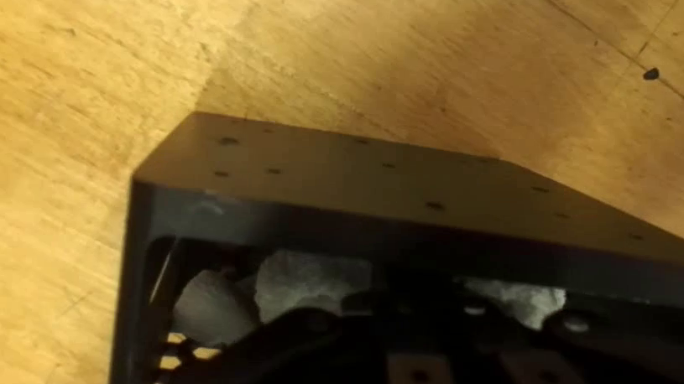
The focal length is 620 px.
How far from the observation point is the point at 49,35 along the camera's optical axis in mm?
231

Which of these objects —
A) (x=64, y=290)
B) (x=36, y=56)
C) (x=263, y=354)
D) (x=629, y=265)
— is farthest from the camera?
(x=64, y=290)

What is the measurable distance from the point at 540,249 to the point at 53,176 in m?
0.196

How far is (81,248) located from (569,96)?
21.5 cm

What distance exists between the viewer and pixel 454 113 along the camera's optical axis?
10.30 inches

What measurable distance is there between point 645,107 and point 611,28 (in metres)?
0.038

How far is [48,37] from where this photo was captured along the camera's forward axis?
0.232 m

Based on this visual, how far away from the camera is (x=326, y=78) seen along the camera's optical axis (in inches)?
9.86

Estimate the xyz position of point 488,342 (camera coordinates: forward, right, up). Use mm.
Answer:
(117, 27, -28)

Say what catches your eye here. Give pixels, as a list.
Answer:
- pale grey-white towel (300,282)

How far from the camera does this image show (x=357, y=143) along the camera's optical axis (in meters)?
0.235

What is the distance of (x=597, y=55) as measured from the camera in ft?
0.867

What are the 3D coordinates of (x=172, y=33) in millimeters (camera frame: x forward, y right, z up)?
(238, -67, 63)

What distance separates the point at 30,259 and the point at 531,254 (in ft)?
0.684

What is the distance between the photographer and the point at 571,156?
10.75 inches

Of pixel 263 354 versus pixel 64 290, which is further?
pixel 64 290

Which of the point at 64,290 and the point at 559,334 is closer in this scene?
the point at 559,334

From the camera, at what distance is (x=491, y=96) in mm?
262
